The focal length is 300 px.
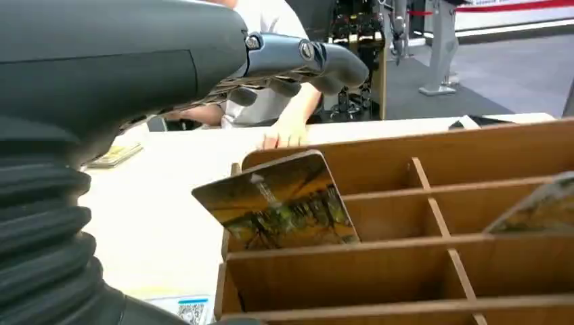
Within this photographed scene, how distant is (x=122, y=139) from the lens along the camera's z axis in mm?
614

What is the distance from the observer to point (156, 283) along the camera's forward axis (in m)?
0.266

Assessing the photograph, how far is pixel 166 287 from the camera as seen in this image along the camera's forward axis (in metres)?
0.261

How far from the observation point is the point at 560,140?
167mm

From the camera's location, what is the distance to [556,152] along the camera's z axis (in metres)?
0.170

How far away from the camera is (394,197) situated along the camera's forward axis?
149mm

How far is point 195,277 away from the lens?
10.55 inches

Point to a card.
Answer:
[281, 203]

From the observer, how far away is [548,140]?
0.167 m
